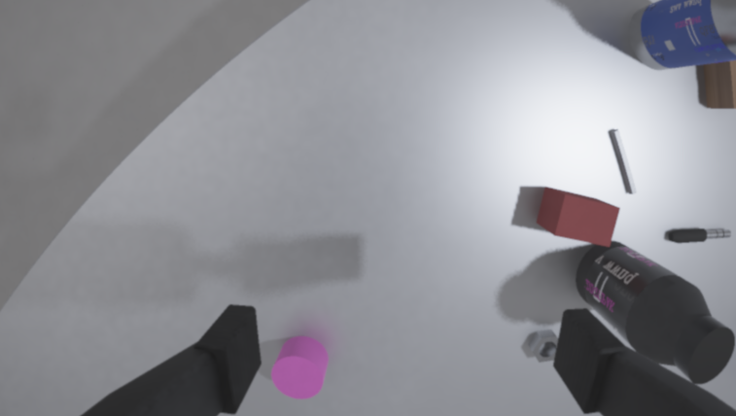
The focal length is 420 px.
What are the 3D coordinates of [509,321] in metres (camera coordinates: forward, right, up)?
(0.261, 0.093, -0.075)

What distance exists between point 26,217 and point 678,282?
1754mm

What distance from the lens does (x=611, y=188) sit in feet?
0.79

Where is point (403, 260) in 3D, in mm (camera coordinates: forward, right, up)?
(256, 21, -32)

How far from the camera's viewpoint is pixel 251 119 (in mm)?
244

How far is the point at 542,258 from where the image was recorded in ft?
0.82

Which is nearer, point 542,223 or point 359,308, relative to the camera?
point 542,223

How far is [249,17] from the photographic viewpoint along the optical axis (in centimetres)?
105.1

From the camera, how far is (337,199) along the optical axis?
0.25 metres

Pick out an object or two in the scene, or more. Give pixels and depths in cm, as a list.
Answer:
- plug [697,235]: 23.3 cm
- block [578,217]: 21.3 cm
- cap [300,367]: 24.5 cm
- nut [542,339]: 25.2 cm
- bottle [654,311]: 16.6 cm

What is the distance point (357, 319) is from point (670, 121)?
249 mm

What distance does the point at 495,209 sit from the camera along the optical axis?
24.7cm

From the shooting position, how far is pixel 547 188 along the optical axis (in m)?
0.24

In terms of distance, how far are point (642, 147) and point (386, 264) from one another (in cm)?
18.5

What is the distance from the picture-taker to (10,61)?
1.10 m

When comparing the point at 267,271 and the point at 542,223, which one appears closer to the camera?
the point at 542,223

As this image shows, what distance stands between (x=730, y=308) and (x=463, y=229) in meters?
0.25
